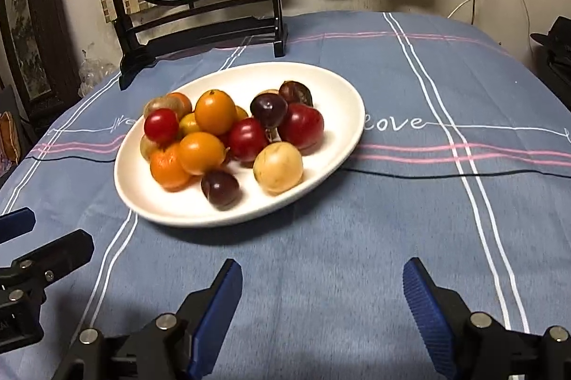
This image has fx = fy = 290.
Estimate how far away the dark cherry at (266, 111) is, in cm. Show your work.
Real span ≈ 2.7 cm
Edge pixels: (258, 120), (281, 96)
Apparent span = √((281 − 258)² + (120 − 96)²) = 33 px
Distance = focal length × real span ÷ apparent span = 290 × 2.7 ÷ 33 = 23.7 cm
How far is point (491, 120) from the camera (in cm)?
27.6
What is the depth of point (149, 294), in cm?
17.4
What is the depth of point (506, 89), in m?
0.326
